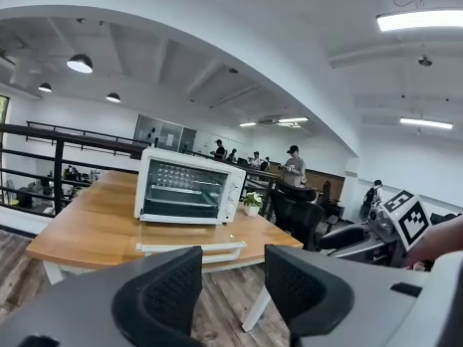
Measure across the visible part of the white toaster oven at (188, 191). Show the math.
Real span: about 42.4 cm
Endpoints: (136, 181), (238, 202)
Span in the image = sqrt((238 - 136)^2 + (202 - 181)^2) = 104 px
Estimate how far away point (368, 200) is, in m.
3.29
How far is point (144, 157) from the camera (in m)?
0.47
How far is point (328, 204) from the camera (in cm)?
391.1
